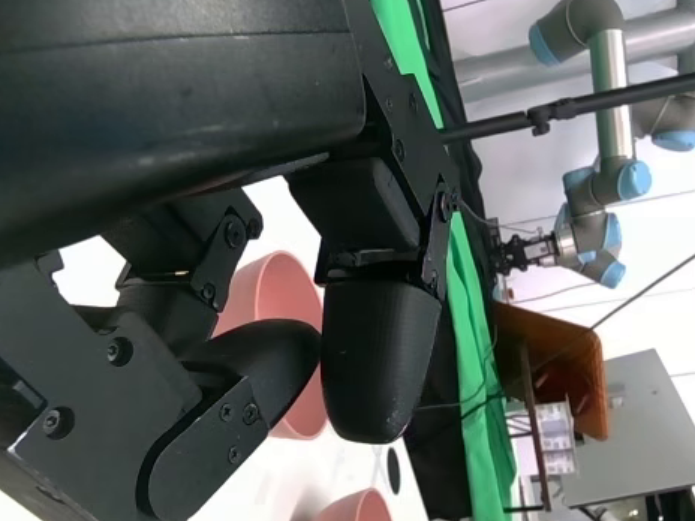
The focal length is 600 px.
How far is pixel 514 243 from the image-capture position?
1.372m

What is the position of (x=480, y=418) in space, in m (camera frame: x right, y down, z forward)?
(0.231, 0.276, 1.013)

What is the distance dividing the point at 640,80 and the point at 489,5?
54.2 cm

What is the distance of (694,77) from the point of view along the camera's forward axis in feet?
2.504

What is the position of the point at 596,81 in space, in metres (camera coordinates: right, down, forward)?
(0.555, -0.398, 1.308)

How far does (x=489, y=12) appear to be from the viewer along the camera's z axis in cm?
194.1

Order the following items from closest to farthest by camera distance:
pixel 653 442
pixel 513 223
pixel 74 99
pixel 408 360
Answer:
pixel 74 99, pixel 408 360, pixel 653 442, pixel 513 223

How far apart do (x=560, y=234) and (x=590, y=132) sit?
80.8 centimetres

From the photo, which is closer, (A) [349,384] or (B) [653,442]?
(A) [349,384]

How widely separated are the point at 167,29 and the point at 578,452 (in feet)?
5.452

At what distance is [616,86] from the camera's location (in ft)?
4.177

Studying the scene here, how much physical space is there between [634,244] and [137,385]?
7.759 feet

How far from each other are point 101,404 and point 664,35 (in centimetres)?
185.7

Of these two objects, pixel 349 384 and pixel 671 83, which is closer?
pixel 349 384

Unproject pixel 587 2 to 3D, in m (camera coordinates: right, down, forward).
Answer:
(0.528, -0.568, 1.298)

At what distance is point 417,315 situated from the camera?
139 millimetres

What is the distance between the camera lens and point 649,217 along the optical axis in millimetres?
2129

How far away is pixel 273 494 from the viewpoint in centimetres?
41.3

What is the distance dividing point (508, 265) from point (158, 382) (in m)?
1.380

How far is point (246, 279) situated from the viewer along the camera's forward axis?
0.334 m

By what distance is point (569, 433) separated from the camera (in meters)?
1.039

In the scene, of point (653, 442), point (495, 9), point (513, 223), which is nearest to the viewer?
point (653, 442)

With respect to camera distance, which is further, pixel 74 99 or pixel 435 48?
pixel 435 48
